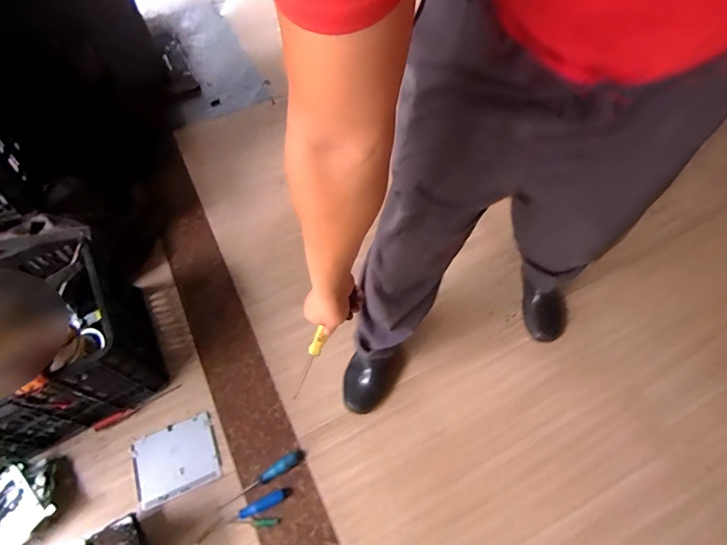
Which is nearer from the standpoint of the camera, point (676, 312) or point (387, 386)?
point (387, 386)

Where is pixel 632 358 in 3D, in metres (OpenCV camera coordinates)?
(0.731, 0.234, 1.095)

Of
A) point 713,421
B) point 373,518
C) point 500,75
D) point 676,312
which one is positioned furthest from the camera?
point 676,312

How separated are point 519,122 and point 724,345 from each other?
1.082 meters

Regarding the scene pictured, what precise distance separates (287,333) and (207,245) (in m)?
0.427

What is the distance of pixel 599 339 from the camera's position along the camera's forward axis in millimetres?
1111

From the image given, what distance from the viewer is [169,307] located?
45.20 inches

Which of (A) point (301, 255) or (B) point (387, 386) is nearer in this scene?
(B) point (387, 386)

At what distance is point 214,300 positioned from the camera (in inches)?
44.93

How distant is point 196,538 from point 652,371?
119.0cm

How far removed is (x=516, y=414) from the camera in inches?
39.90

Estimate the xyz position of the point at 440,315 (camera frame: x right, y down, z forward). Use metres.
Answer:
(0.219, 0.122, 1.145)

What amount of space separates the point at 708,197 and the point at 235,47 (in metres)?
2.085

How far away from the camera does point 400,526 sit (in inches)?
35.79

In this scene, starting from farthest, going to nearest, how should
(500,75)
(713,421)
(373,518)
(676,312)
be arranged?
1. (676,312)
2. (713,421)
3. (373,518)
4. (500,75)

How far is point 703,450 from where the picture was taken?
978mm

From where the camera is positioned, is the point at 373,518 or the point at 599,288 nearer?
the point at 373,518

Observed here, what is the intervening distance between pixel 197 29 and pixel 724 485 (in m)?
2.638

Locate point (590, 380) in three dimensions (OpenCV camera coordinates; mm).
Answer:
(599, 285, 1060)

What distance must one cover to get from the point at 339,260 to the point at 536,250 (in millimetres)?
491

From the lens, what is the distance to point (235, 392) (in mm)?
1027

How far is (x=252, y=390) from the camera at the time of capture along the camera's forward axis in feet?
3.389

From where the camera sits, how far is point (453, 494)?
946 millimetres
